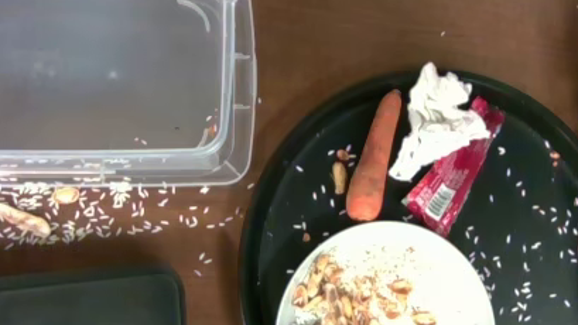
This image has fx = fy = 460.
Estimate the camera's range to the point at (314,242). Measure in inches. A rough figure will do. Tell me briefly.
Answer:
Its depth is about 15 inches.
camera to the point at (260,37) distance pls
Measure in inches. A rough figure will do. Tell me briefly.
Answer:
Roughly 17 inches from the viewpoint.
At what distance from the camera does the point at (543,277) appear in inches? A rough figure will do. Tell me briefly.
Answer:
It's about 16 inches away.
